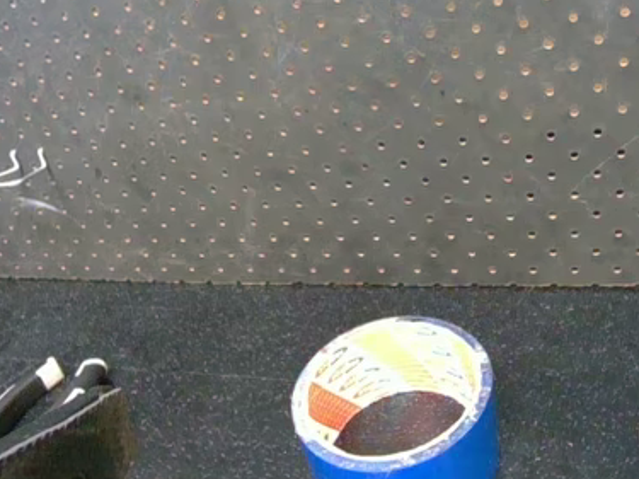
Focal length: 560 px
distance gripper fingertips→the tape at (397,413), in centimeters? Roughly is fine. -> Roughly 21 cm.
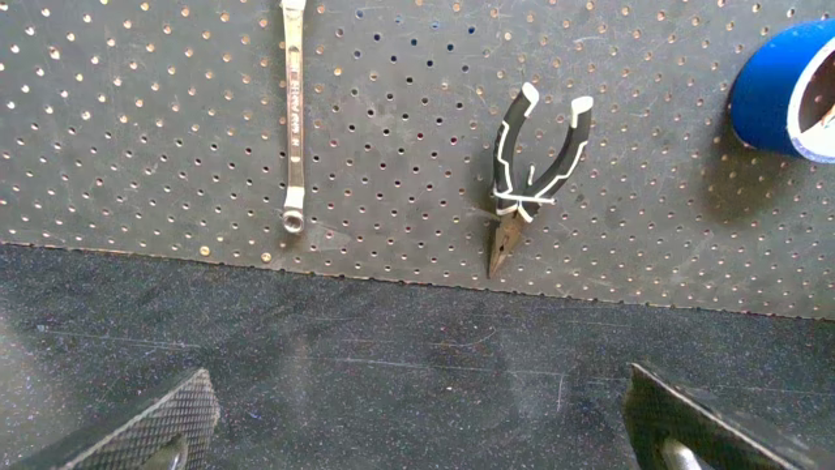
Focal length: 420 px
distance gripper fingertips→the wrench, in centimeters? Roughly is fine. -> Roughly 26 cm.
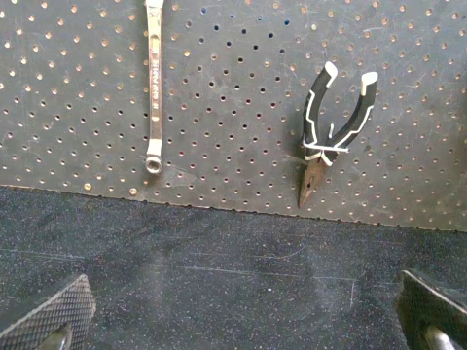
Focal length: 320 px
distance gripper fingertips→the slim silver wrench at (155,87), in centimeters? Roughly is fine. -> Roughly 26 cm.
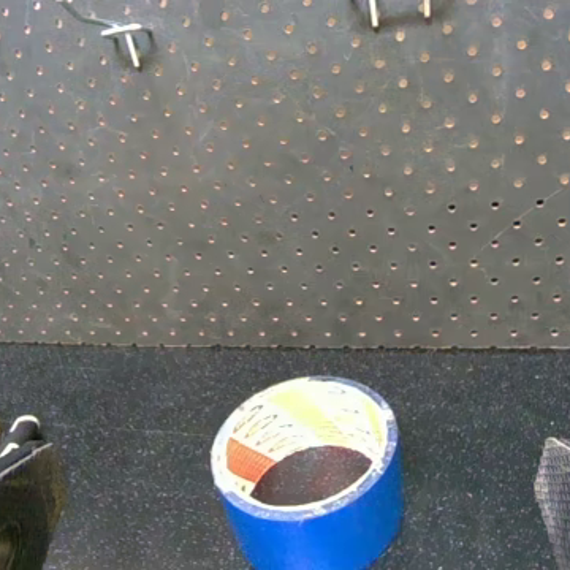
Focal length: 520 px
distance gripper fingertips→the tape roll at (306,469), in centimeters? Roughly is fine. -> Roughly 21 cm.
